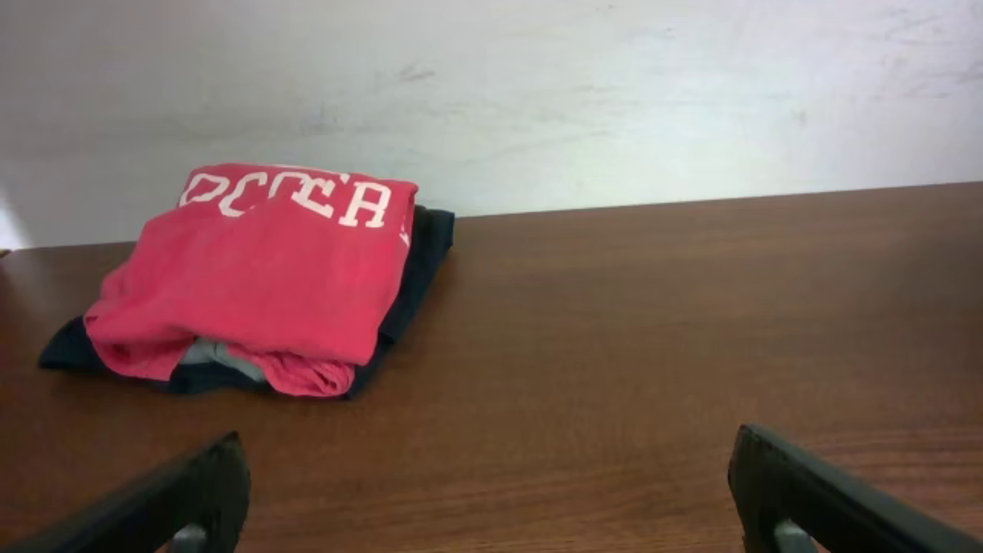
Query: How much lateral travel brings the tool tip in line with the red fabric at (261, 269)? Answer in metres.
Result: Left by 0.159m.
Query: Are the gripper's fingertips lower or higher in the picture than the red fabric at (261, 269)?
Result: Lower.
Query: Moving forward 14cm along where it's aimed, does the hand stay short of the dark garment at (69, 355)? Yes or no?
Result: Yes.
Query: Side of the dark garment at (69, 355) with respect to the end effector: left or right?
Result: Left.
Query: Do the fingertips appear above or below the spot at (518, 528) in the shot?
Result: Above.
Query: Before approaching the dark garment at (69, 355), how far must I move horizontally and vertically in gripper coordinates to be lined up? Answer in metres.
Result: Left by 0.331m / down by 0.153m.
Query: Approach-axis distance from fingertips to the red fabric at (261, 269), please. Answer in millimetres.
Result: 241mm.
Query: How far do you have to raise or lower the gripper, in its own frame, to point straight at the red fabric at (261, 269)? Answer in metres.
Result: Down by 0.074m.
